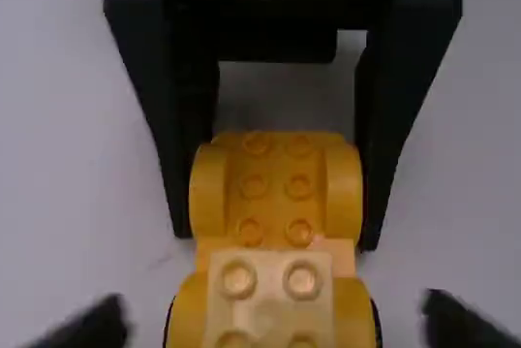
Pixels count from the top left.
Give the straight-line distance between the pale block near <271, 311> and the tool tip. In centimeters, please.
0.4 centimeters
